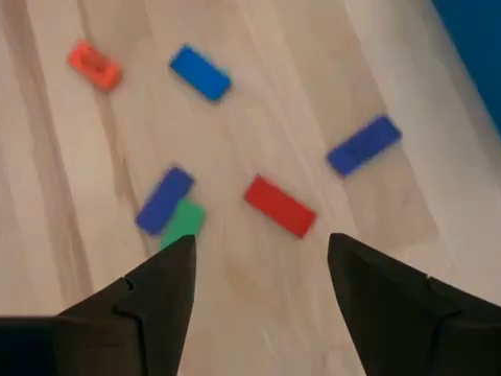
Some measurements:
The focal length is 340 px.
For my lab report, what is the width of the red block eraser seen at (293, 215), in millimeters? 19 mm.
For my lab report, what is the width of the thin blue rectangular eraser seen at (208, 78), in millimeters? 20 mm.
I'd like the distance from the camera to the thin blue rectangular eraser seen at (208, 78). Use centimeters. 24.3 cm.
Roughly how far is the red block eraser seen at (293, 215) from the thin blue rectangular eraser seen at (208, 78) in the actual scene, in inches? 4.5 in.
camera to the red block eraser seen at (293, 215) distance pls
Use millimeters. 225 mm.
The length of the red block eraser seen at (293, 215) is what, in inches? 1.9 in.
